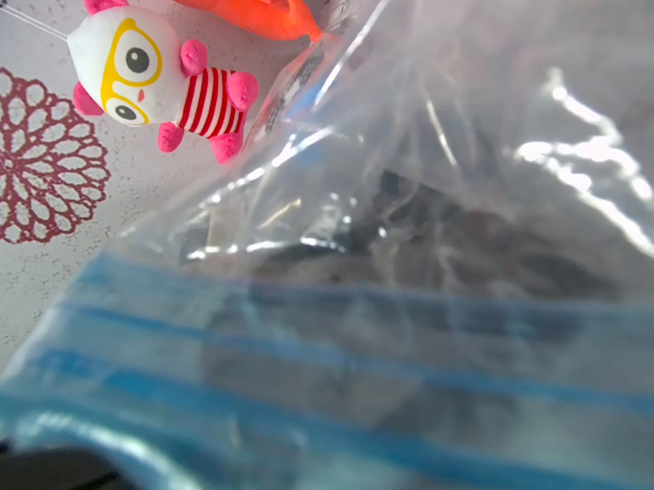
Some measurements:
> How far from the camera would you say the spot at (84, 132) is? I need it in cm. No need to be exact. Format: JSON
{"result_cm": 44}
> does the spot at (0, 142) exceed 80 cm in distance from the camera
Format: JSON
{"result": false}
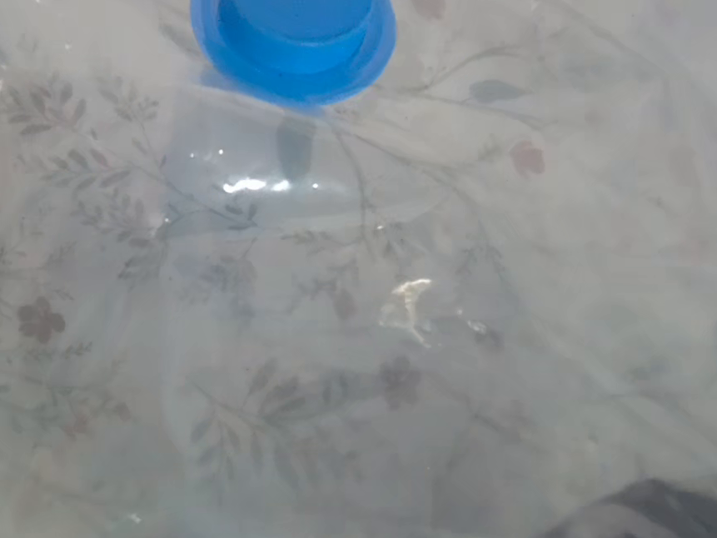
> How far from the camera would you say the spot at (649, 58) is? I need it in cm. No need to be exact. Format: JSON
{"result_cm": 29}
> does the spot at (300, 298) exceed 30 cm in distance from the camera
Format: JSON
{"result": false}
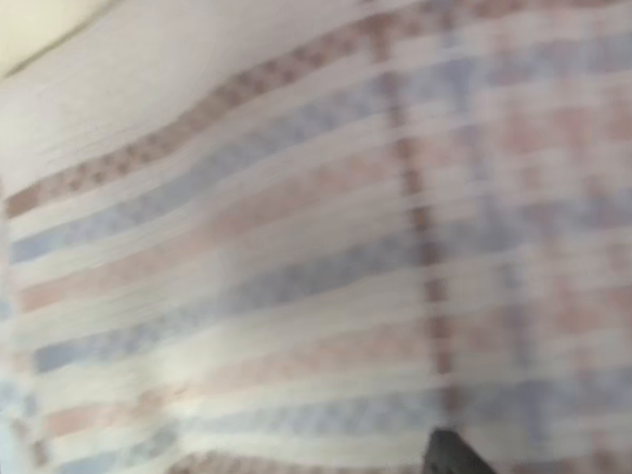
> How far from the camera would you say the spot at (416, 361) is? I need it in cm. No need to be exact. Format: JSON
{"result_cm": 13}
> does the spot at (480, 283) exceed 6.8 cm in distance from the camera
Format: JSON
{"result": true}
